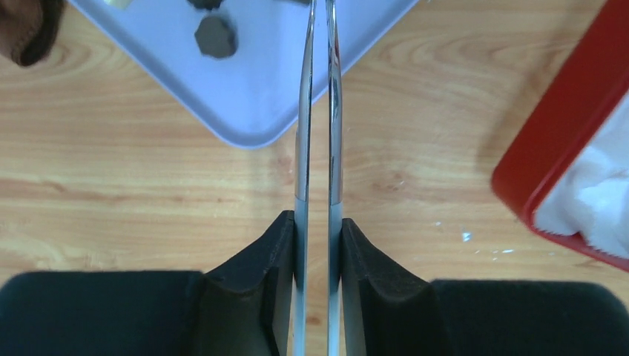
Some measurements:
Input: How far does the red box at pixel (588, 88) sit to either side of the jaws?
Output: right: 163 millimeters
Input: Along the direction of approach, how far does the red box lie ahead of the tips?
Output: approximately 89 millimeters
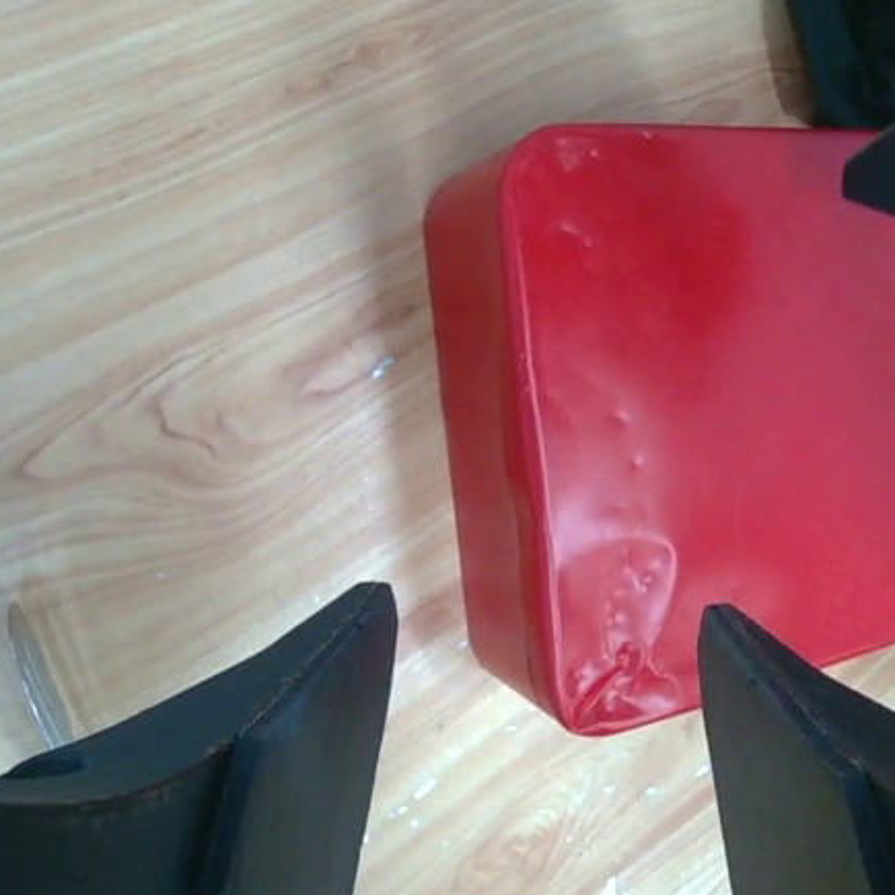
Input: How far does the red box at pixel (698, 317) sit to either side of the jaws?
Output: right: 44 millimeters
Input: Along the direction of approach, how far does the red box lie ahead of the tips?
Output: approximately 137 millimeters
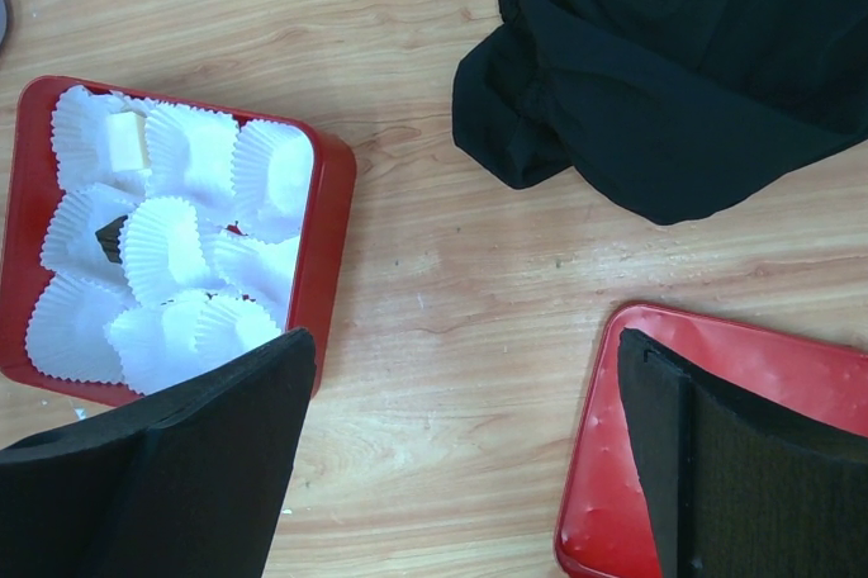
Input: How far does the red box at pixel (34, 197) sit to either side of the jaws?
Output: left: 271 millimeters
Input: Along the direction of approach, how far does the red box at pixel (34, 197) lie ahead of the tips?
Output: approximately 165 millimeters
